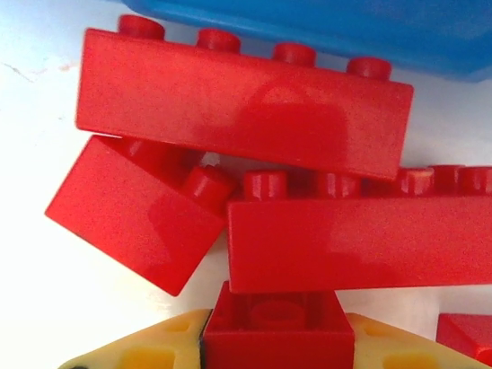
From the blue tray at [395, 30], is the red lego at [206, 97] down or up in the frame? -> down
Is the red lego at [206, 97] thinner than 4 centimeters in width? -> yep
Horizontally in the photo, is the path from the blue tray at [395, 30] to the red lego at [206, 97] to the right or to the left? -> left
